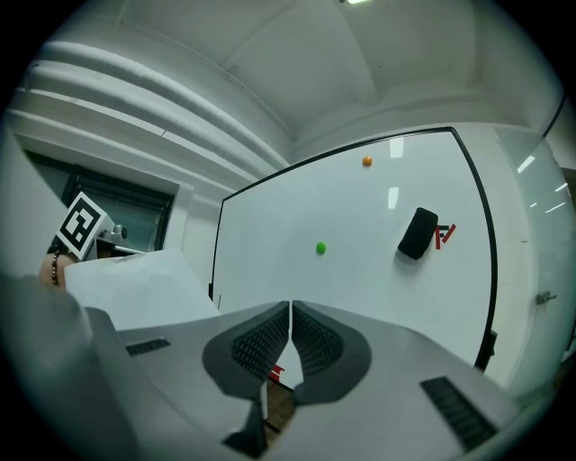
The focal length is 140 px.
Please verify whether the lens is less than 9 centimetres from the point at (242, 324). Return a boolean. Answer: true
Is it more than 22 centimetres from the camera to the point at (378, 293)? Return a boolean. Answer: true
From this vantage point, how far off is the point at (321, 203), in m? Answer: 0.428 metres
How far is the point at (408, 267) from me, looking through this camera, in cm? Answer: 25.4 centimetres
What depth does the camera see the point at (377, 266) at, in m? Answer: 0.297 metres
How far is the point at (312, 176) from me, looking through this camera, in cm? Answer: 47.1 centimetres
